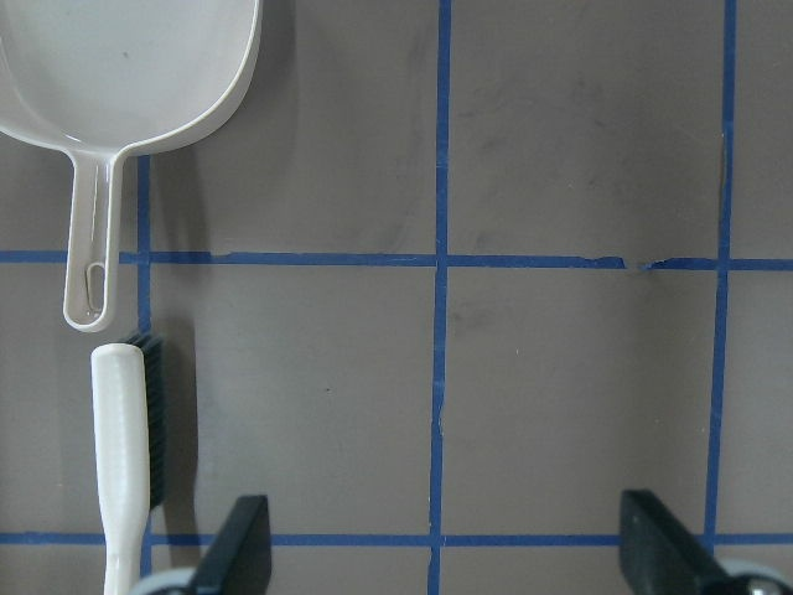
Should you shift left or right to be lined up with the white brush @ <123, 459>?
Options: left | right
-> left
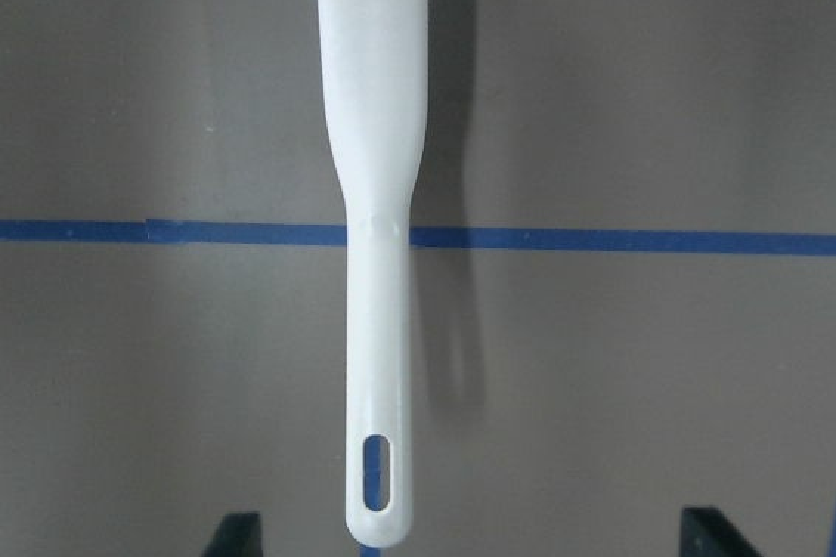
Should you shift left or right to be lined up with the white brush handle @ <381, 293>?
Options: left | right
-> left
